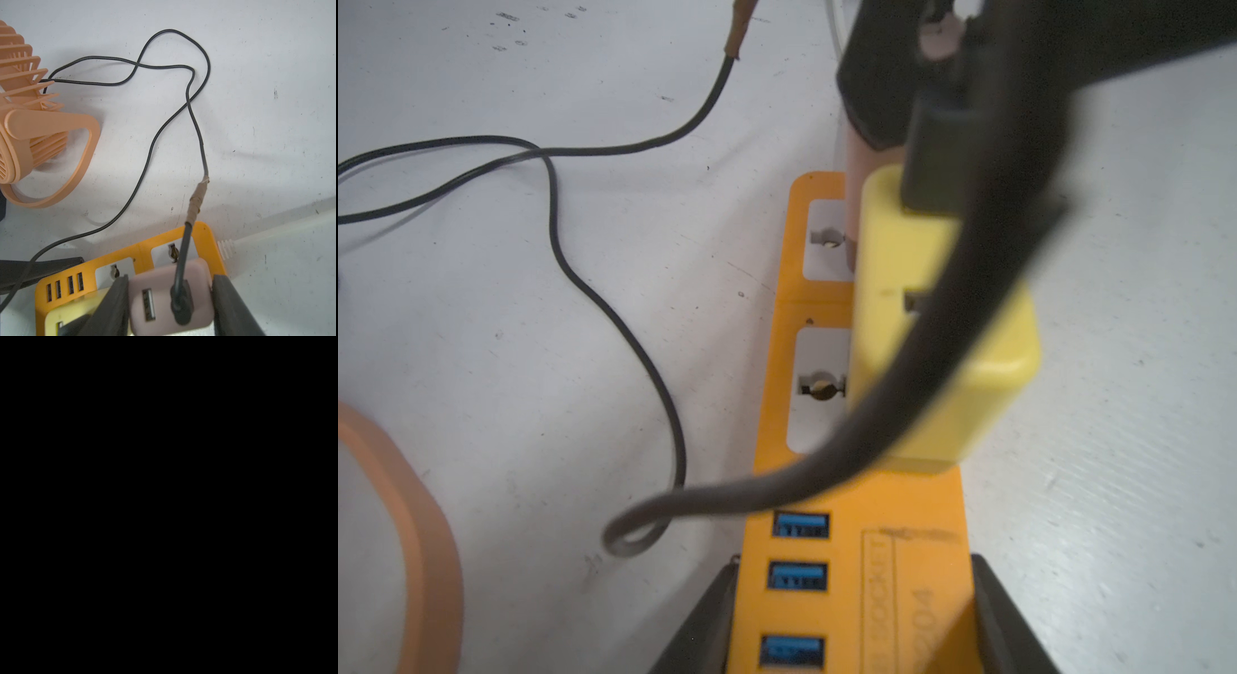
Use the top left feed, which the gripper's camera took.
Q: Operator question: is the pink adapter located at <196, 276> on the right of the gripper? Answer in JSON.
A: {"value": true}
